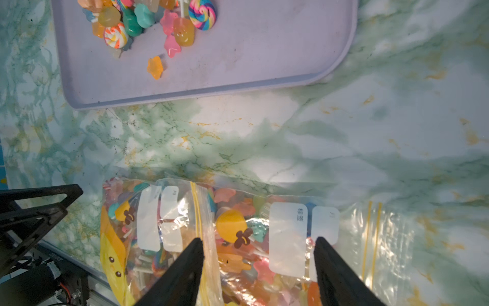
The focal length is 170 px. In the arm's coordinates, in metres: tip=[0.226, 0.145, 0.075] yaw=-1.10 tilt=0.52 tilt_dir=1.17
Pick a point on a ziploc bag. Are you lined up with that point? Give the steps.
Ziploc bag: at (269, 230)
Going straight down, the gripper lands at: (273, 214)
Gap right in the picture ~ -0.004 m
Gap up in the picture ~ -0.012 m
Picture right, in the arm's axes = (cos(yaw), sin(yaw)) = (cos(-1.10), sin(-1.10)) = (0.454, -0.891)
Picture up, in the arm's axes = (-sin(yaw), cos(yaw)) = (0.891, 0.454)
Move = gap right * picture right + gap up * picture up = -0.004 * (0.454, -0.891) + (-0.012) * (0.891, 0.454) = (-0.013, -0.002) m
New position = tip + move = (0.226, 0.145) + (-0.013, -0.002) = (0.213, 0.143) m
Length of the move = sqrt((-0.013)**2 + (-0.002)**2) = 0.013 m
Lined up (within 0.02 m)? 0.013 < 0.02, so yes
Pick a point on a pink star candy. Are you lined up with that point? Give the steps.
Pink star candy: at (265, 274)
Going straight down, the gripper lands at: (273, 214)
Gap right in the picture ~ -0.009 m
Gap up in the picture ~ -0.055 m
Picture right, in the arm's axes = (cos(yaw), sin(yaw)) = (cos(-1.10), sin(-1.10)) = (0.454, -0.891)
Picture up, in the arm's axes = (-sin(yaw), cos(yaw)) = (0.891, 0.454)
Move = gap right * picture right + gap up * picture up = -0.009 * (0.454, -0.891) + (-0.055) * (0.891, 0.454) = (-0.053, -0.017) m
New position = tip + move = (0.226, 0.145) + (-0.053, -0.017) = (0.173, 0.128) m
Length of the move = sqrt((-0.053)**2 + (-0.017)**2) = 0.056 m
Lined up (within 0.02 m)? 0.056 >= 0.02, so no
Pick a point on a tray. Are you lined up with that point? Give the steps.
Tray: at (274, 43)
Going straight down, the gripper lands at: (273, 214)
Gap right in the picture ~ -0.005 m
Gap up in the picture ~ 0.131 m
Picture right, in the arm's axes = (cos(yaw), sin(yaw)) = (cos(-1.10), sin(-1.10)) = (0.454, -0.891)
Picture up, in the arm's axes = (-sin(yaw), cos(yaw)) = (0.891, 0.454)
Move = gap right * picture right + gap up * picture up = -0.005 * (0.454, -0.891) + 0.131 * (0.891, 0.454) = (0.114, 0.064) m
New position = tip + move = (0.226, 0.145) + (0.114, 0.064) = (0.340, 0.209) m
Length of the move = sqrt(0.114**2 + 0.064**2) = 0.131 m
Lined up (within 0.02 m)? 0.131 >= 0.02, so no
